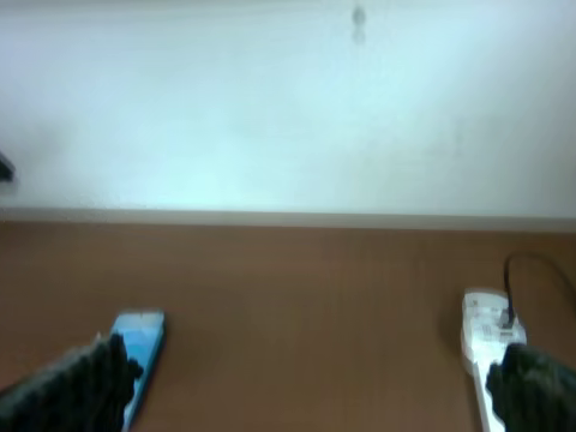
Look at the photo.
**Question:** how far forward along the approach axis is the white power strip at <486, 337> relative to the finger tips
[centimeters] Leave out the unit.
**Answer:** 28.2

**Question:** teleop check: sideways distance from claw to the white power strip at <486, 337>? [centimeters] Leave out the unit. Use signs: + is right.
**Answer:** 19.6

